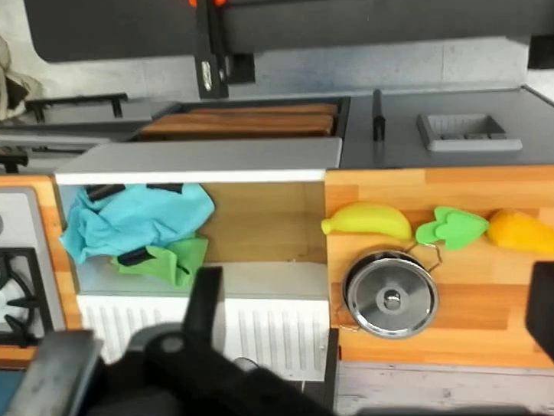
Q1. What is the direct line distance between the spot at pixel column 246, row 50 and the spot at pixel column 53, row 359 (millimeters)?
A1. ~396 mm

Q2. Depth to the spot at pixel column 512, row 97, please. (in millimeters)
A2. ~993 mm

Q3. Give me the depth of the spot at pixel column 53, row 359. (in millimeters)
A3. ~106 mm

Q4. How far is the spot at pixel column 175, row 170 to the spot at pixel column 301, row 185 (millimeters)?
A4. ~161 mm

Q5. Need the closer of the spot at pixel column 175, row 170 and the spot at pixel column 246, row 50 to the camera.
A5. The spot at pixel column 246, row 50

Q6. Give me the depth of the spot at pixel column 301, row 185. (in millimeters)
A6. ~731 mm

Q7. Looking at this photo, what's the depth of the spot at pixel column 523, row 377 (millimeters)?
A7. ~649 mm

